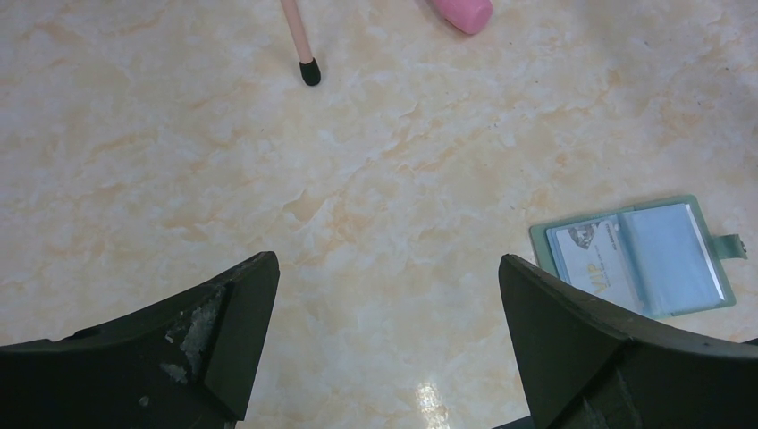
Is the pale credit card less than 5.3 inches from the gripper's fingertips?
A) Yes B) No
Answer:
B) No
